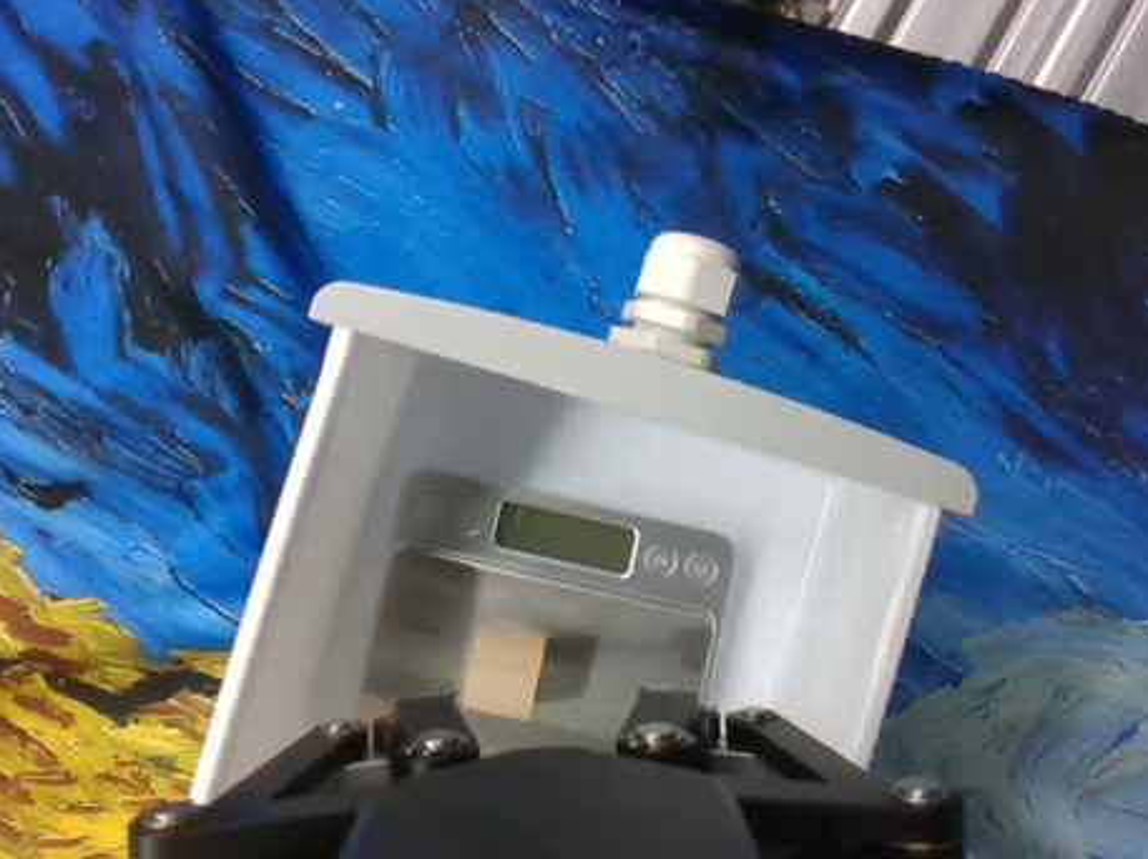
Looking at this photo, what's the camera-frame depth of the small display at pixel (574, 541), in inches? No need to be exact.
about 14 in
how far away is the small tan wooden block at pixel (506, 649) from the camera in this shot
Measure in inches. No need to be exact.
about 13 in
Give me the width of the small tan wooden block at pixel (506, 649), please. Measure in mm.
about 20 mm
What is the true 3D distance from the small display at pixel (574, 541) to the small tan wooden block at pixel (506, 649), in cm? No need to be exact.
about 4 cm
